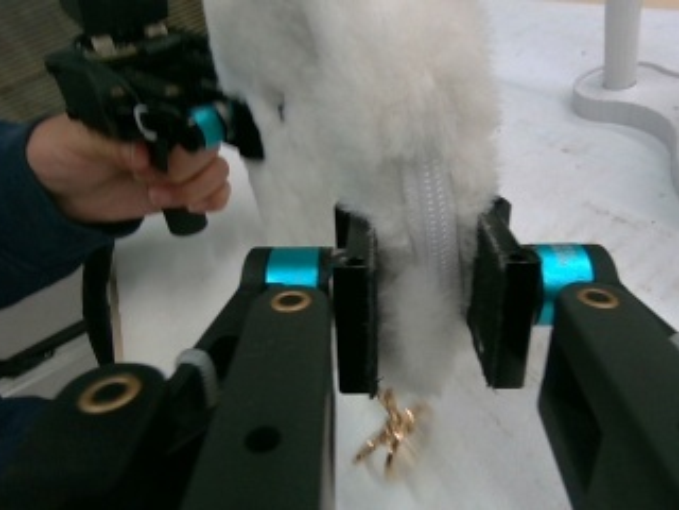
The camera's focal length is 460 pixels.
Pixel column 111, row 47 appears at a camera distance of 9.4 inches.
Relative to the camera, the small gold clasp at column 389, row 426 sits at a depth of 7.4 inches.
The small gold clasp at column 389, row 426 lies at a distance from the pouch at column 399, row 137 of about 5.1 inches.
